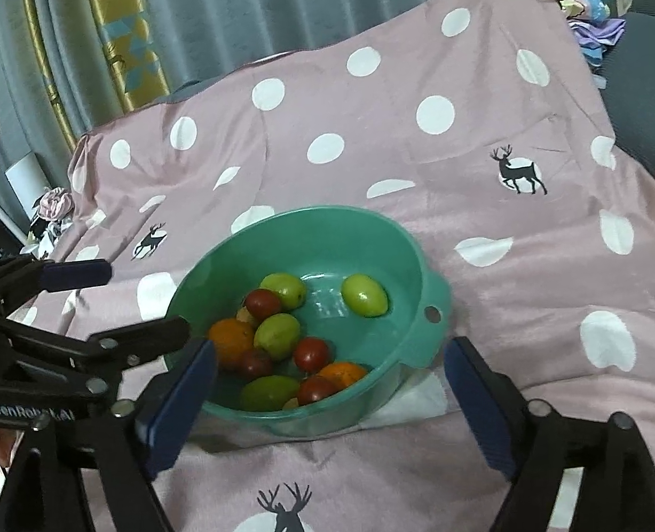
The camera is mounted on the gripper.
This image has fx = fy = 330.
Q1. Is the distance from the camera to the spot at (333, 351) smaller than the distance from the camera to the spot at (552, 222)?
A1. yes

Q2. Given 200 mm, is the spot at (518, 225) nearer the camera than that?
A2. no

Q3. how far apart the spot at (518, 225) and the spot at (131, 335)
A3. Around 384 mm.

Q4. Quick check: how far is the spot at (333, 351) from the spot at (280, 76)?
A4. Best guess: 552 mm.

Q5. Nearer to camera: the spot at (280, 76), or the spot at (373, 344)?
A5. The spot at (373, 344), by the look of it.

Q6. Which one is less deep in the scene, the spot at (131, 335) or the spot at (178, 196)?
A6. The spot at (131, 335) is closest.

Q7. Q: distance between the spot at (373, 344) and the spot at (178, 196)?
A7. Straight line: 538 mm.

